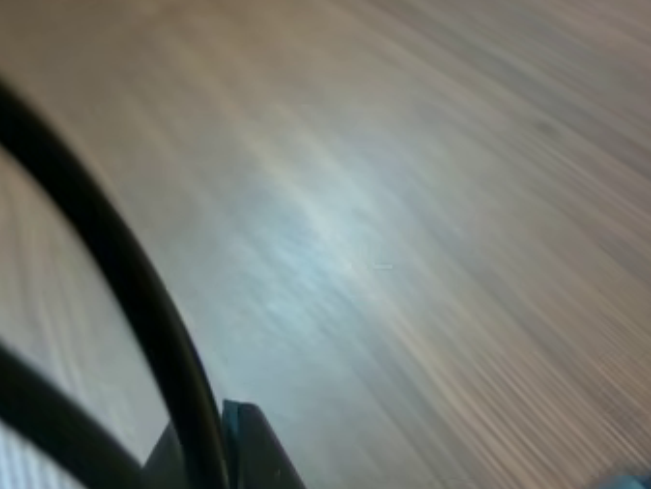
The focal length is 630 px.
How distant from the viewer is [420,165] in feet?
1.094

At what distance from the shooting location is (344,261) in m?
0.312

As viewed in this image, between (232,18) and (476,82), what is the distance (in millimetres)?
170

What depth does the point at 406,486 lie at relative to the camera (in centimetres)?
26.0

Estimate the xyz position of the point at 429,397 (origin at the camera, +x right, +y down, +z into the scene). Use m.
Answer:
(0.042, 0.063, 0.275)

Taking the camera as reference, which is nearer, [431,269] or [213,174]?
[431,269]

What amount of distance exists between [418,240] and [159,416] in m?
0.147

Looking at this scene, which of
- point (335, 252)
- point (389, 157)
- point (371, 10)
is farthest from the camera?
point (371, 10)

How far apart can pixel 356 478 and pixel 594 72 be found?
9.39 inches

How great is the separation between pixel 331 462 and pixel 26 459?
0.473 ft

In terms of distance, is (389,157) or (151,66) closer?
(389,157)

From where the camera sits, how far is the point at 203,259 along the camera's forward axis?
0.323 meters

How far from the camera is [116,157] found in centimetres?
36.9

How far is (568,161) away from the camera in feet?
1.058

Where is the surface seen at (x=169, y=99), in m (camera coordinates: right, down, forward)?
(-0.100, -0.093, 0.388)

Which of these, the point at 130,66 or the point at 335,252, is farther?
the point at 130,66

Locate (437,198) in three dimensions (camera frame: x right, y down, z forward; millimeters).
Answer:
(54, -23, 323)

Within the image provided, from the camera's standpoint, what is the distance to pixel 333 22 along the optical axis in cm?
39.8

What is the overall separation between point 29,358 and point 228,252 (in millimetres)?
117

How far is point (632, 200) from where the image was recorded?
12.12 inches

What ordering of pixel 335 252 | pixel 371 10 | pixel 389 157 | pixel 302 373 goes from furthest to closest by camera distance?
pixel 371 10 > pixel 389 157 > pixel 335 252 > pixel 302 373

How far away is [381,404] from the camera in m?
0.276

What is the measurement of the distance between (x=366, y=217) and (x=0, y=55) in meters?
0.322
